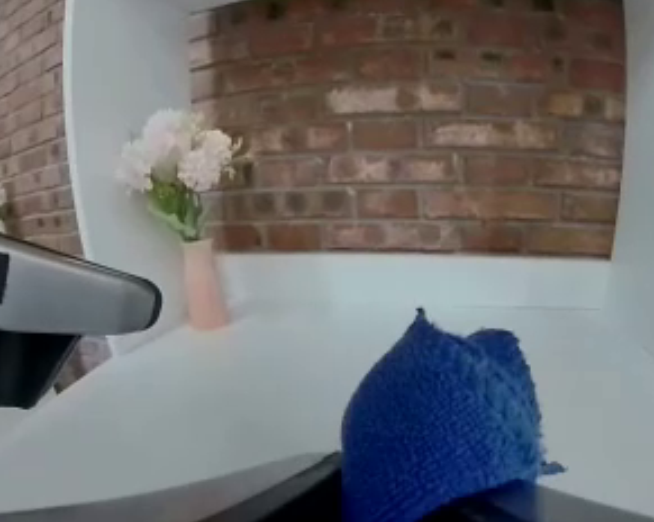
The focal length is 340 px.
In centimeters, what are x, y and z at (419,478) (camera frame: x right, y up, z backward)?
(2.0, -4.9, -6.6)

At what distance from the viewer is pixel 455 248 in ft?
1.897

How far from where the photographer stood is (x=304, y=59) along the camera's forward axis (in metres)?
0.566

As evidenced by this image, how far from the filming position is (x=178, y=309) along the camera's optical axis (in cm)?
53.3

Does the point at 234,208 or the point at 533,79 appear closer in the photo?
the point at 533,79

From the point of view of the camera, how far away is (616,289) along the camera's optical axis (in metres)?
0.407

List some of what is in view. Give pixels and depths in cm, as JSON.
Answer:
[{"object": "blue cloth", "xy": [437, 412], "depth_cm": 7.1}]

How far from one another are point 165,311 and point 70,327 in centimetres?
40.6

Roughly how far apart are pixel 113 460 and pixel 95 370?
0.188 meters

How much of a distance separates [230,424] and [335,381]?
117 mm

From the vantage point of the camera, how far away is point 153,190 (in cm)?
39.0

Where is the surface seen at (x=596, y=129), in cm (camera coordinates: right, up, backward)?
(44.8, 23.6, -46.2)

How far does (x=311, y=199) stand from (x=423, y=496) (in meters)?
0.588

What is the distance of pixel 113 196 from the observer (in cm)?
41.7

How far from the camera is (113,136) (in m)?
0.412

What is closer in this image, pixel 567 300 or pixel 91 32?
pixel 91 32

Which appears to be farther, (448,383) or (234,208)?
(234,208)

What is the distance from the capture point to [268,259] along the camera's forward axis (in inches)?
23.19
